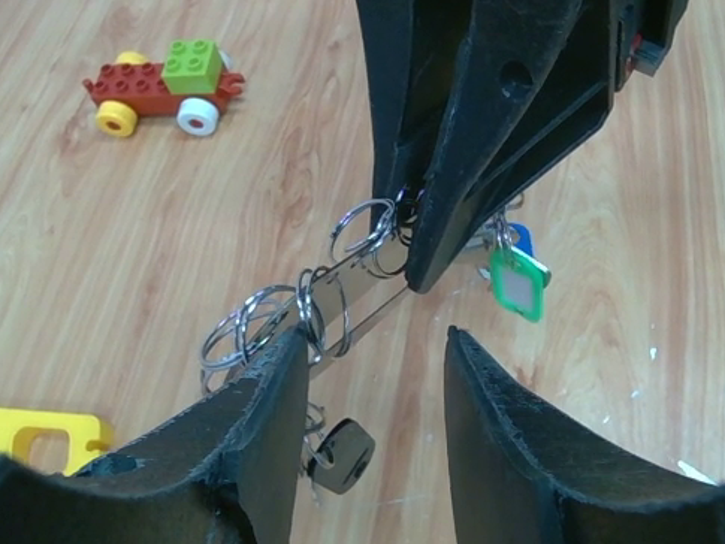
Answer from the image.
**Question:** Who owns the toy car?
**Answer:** I can't tell from the photo who owns the toy car.

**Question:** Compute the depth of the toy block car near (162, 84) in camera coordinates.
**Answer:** Around 46cm

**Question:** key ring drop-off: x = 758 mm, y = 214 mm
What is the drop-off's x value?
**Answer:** 758 mm

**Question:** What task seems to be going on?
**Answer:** Handling a bar with metal rings

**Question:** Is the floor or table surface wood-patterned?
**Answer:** Yes, the surface has a wood-grain pattern.

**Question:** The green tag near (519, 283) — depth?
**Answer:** Around 25cm

